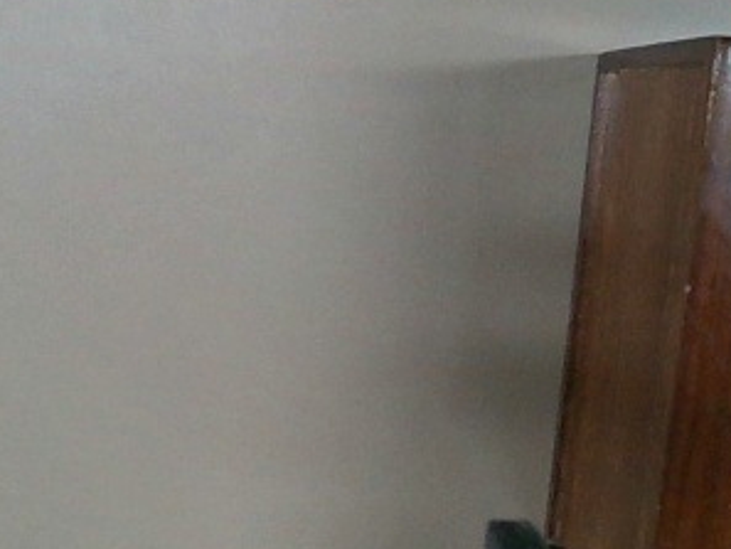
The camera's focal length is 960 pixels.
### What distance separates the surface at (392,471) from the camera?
0.689 m

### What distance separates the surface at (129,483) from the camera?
0.691 m

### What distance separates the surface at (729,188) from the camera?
0.443 m

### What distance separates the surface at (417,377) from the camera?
0.677 m

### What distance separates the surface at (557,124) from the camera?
0.645 m

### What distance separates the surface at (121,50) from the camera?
0.633 m

